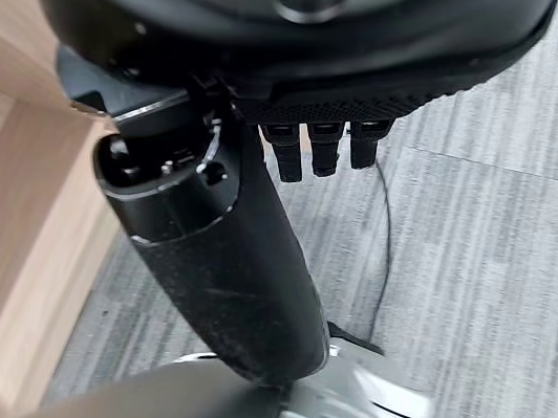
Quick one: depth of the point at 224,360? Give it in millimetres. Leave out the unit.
105
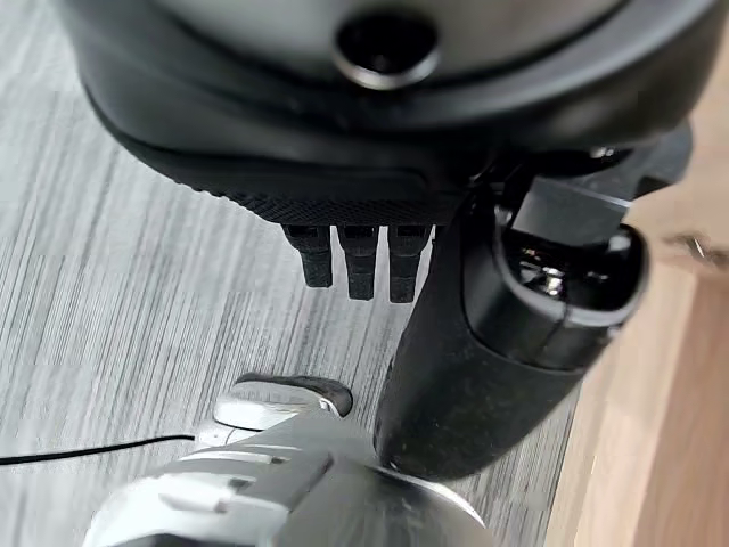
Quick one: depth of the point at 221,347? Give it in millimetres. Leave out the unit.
531
